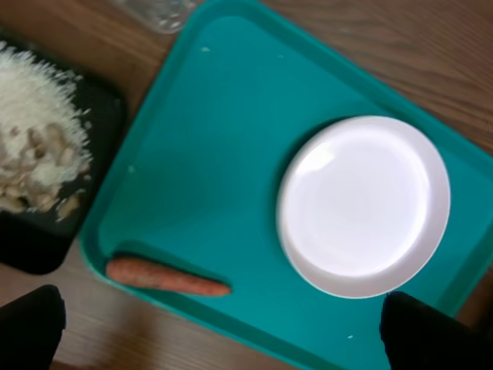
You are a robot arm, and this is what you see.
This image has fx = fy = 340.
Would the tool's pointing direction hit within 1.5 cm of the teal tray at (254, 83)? no
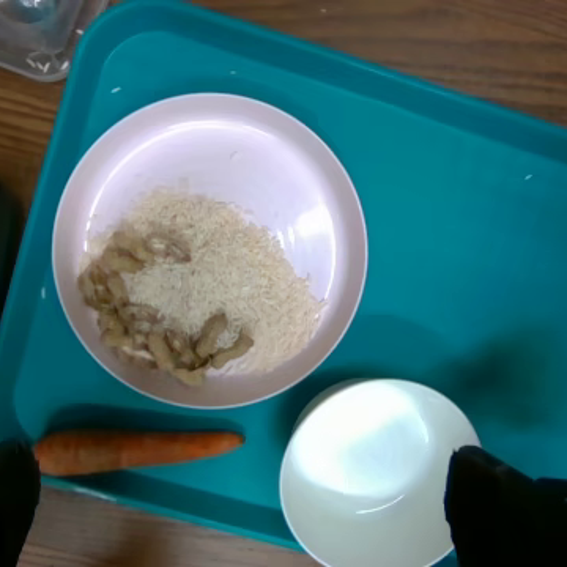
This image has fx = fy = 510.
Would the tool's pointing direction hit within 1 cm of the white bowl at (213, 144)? no
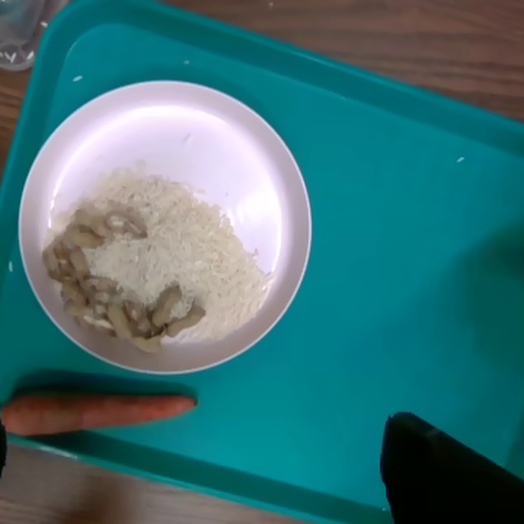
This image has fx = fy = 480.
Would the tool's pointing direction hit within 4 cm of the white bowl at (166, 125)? yes
